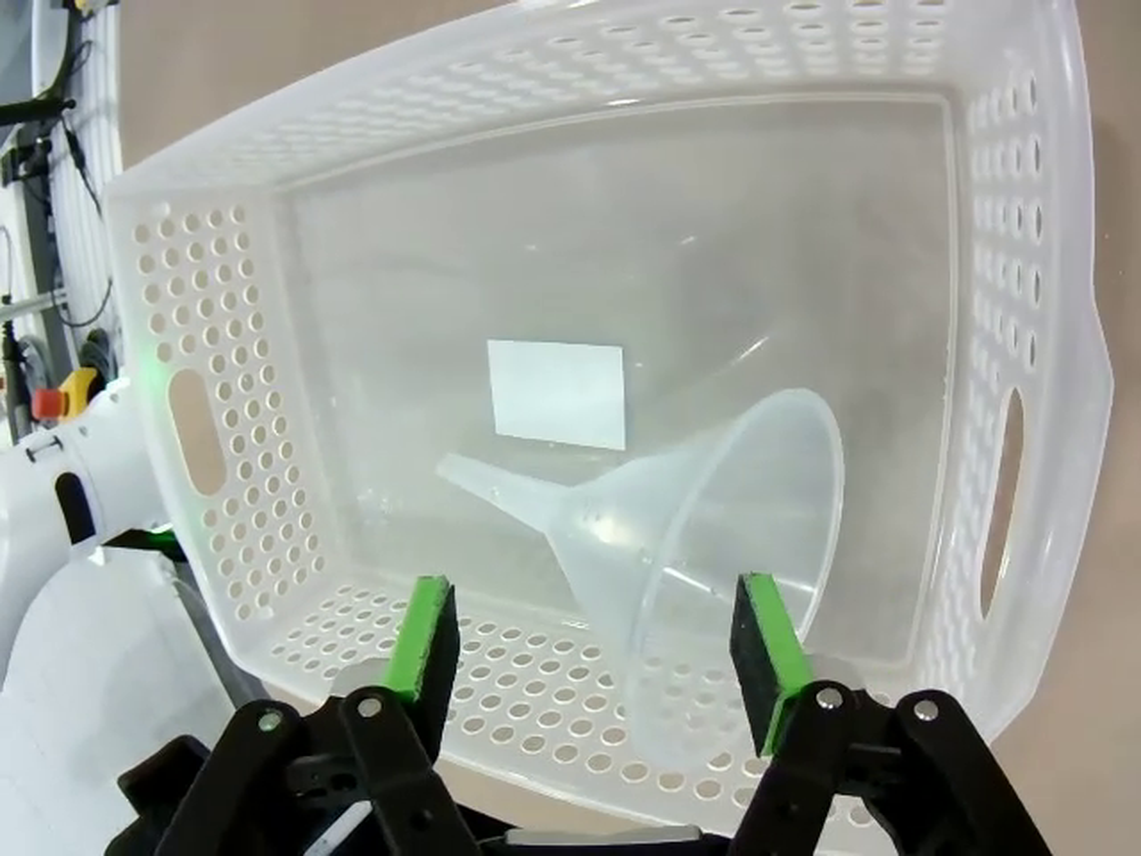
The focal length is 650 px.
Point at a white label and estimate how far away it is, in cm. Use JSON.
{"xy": [557, 395], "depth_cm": 22.2}
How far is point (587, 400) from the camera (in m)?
0.217
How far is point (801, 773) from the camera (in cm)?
7.8
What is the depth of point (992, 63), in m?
0.096
